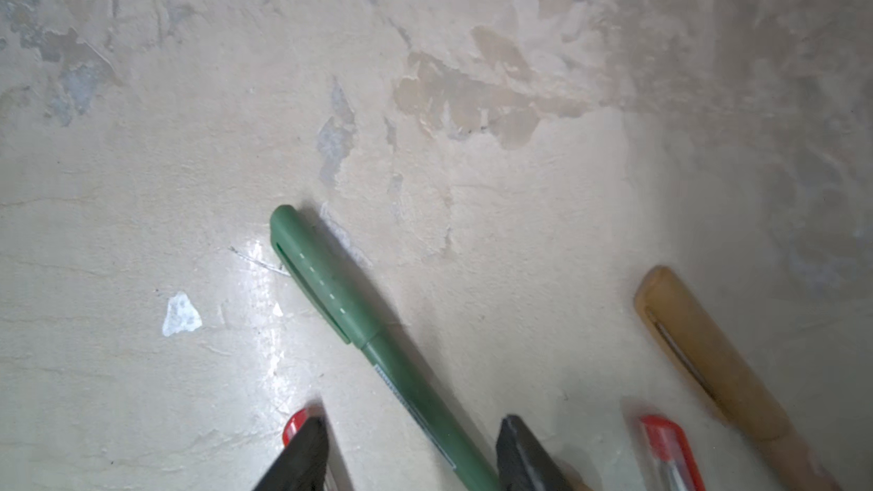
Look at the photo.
How big is the sideways gap from the hand to the gold pen located at (x=679, y=323), and which way?
right: 9.0 centimeters
Which direction, left or right, aligns the end effector with the green pen located at (x=311, y=264)?
left
Along the gripper's pointing direction, how far is the fingertip plane from the gold pen located at (x=679, y=323)?
3.1 centimeters
how far forward must the claw go to be level with the green pen located at (x=311, y=264)
5.2 centimeters
vertical distance from gripper axis to the gold pen located at (x=679, y=323) (gripper frame)?
up: 1.1 centimeters
